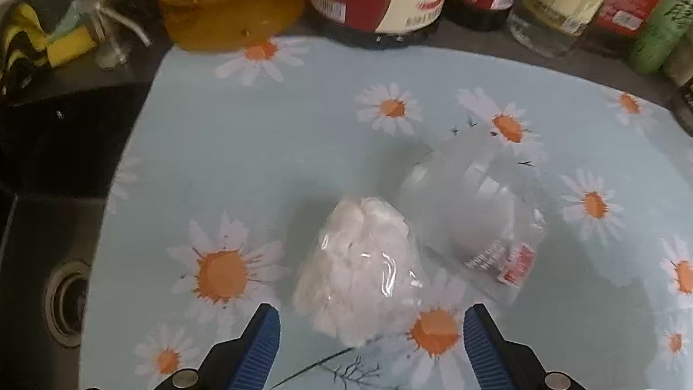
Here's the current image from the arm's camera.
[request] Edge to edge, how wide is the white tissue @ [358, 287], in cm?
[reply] In reality, the white tissue @ [358, 287] is 4.6 cm wide.
